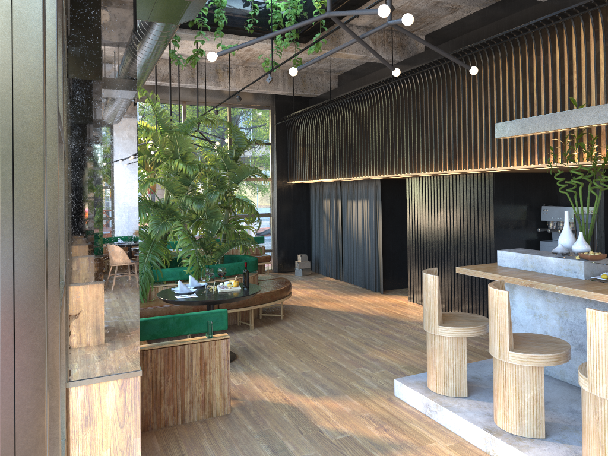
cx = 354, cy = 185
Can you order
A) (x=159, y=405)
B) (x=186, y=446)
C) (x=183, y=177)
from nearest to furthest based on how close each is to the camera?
(x=186, y=446)
(x=159, y=405)
(x=183, y=177)

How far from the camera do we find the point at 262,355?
586 cm

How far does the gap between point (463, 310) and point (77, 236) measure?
561 centimetres

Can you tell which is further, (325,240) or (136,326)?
(325,240)

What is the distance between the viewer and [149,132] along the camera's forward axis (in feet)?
23.5

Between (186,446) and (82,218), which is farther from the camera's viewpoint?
(186,446)

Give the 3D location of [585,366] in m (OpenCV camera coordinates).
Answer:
(1.41, 1.10, 3.21)

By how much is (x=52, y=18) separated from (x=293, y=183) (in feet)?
32.7

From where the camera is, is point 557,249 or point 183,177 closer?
point 557,249

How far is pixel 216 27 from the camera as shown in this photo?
7070mm

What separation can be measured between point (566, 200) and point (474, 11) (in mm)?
3058

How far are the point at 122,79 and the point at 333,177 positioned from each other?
6.99 metres

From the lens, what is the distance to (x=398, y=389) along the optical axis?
4.58 meters

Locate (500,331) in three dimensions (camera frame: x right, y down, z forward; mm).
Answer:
(996, 993, 3591)

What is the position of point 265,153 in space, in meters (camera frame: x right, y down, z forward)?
(-2.02, -0.74, 12.04)

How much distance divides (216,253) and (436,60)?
4.16 metres

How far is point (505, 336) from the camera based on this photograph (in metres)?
3.55

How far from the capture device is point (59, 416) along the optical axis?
199cm

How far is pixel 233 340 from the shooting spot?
6477mm

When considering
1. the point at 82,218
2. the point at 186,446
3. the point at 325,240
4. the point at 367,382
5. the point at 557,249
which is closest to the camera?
the point at 82,218

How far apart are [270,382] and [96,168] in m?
2.91

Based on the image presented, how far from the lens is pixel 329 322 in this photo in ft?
24.0

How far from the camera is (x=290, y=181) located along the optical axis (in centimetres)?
1193
